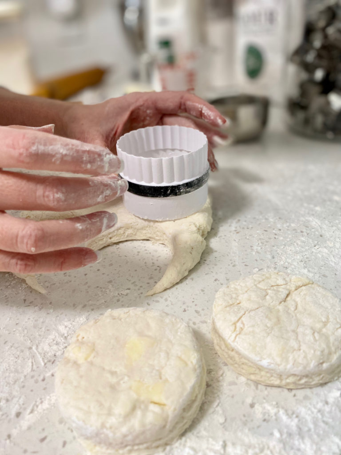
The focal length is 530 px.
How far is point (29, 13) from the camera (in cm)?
90.4
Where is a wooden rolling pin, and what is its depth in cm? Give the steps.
Pixel: (68, 84)
Edge pixels: (32, 94), (105, 73)
Size in the image = sqrt((105 - 32)^2 + (94 - 73)^2) = 76 px
Real size ≈ 12.0 cm
Depth = focal length * real size / size in the image = 530 * 12.0 / 76 = 83.7 cm
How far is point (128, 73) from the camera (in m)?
0.993
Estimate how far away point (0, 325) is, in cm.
37.3
